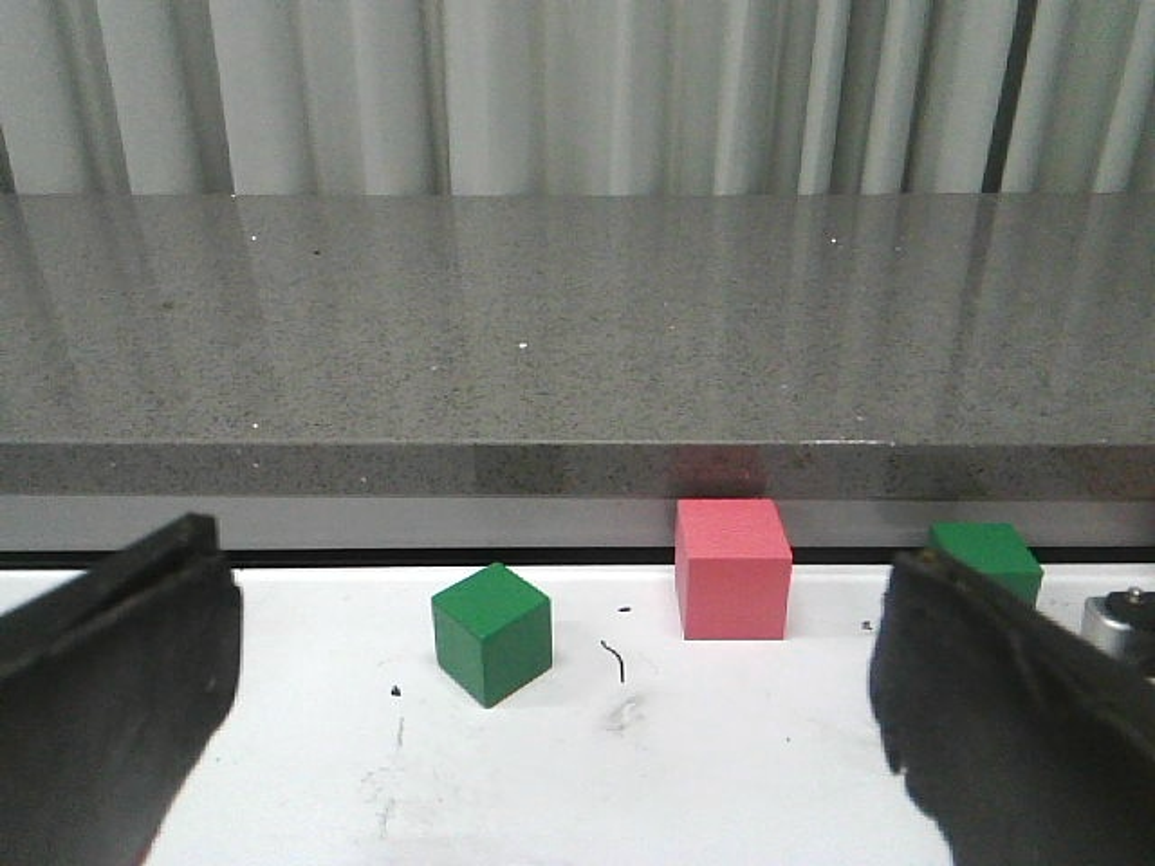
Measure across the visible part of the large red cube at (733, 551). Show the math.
True size ≈ 8.0 cm
Edge pixels: (733, 500), (733, 637)
Size in the image = 637 − 500 = 137 px
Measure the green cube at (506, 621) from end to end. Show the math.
True size ≈ 7.4 cm
Edge pixels: (440, 665), (546, 596)
Size in the image = √((546 − 440)² + (665 − 596)²) = 126 px
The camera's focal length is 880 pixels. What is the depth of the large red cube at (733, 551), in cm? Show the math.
Distance = focal length × true size / size in the image = 880 × 8.0 / 137 = 51.4 cm
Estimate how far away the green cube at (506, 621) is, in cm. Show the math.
Distance = focal length × true size / size in the image = 880 × 7.4 / 126 = 51.7 cm
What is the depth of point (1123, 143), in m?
1.065
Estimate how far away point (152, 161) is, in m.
1.098
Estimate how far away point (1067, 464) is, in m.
0.548
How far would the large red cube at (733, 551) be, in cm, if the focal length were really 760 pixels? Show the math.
Distance = focal length × true size / size in the image = 760 × 8.0 / 137 = 44.4 cm
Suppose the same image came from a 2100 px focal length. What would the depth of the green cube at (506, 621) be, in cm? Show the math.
Distance = focal length × true size / size in the image = 2100 × 7.4 / 126 = 123.3 cm
